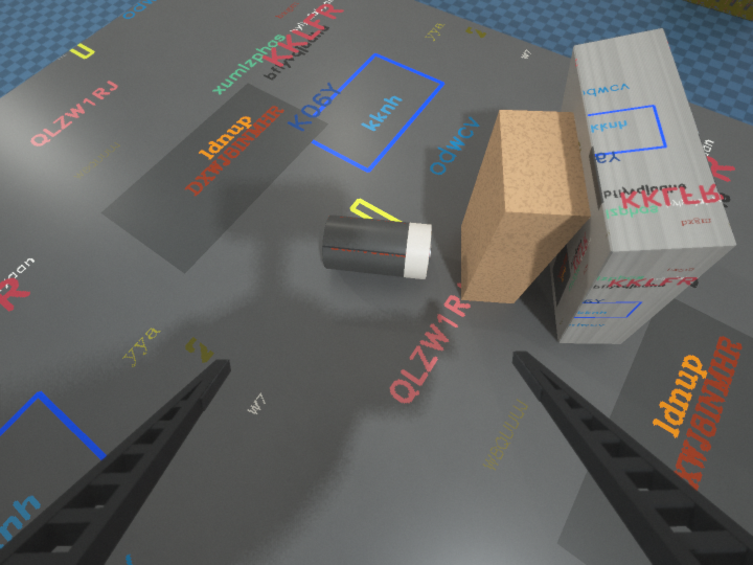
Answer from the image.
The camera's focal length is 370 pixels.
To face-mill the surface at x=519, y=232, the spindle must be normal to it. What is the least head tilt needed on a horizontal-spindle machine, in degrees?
Roughly 0 degrees
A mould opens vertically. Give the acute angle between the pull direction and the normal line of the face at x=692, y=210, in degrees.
Roughly 14 degrees
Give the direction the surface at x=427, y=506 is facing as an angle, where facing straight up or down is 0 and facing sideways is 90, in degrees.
Roughly 0 degrees
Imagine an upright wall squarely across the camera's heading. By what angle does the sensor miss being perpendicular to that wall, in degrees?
Roughly 24 degrees
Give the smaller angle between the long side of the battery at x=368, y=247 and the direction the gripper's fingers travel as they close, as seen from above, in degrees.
Roughly 9 degrees
